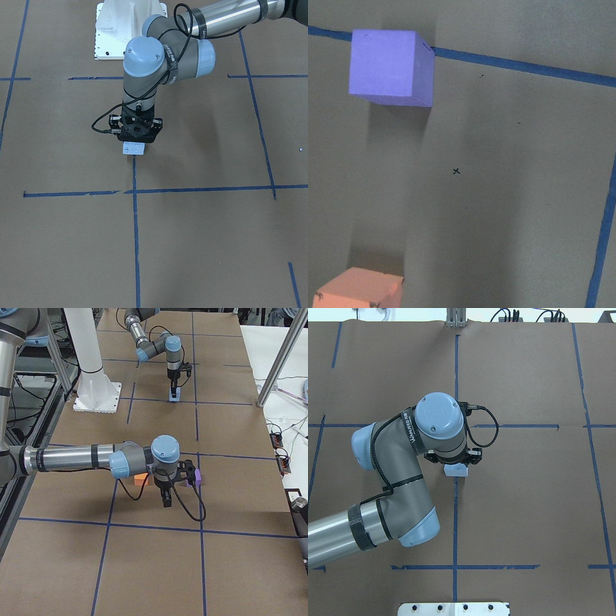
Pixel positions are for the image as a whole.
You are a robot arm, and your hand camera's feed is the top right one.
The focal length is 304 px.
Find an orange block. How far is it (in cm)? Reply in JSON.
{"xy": [357, 291], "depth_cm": 28.1}
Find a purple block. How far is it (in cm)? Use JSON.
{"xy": [390, 65], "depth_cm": 27.1}
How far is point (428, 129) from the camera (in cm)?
32.8
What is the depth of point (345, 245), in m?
0.333
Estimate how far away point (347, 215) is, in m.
0.333
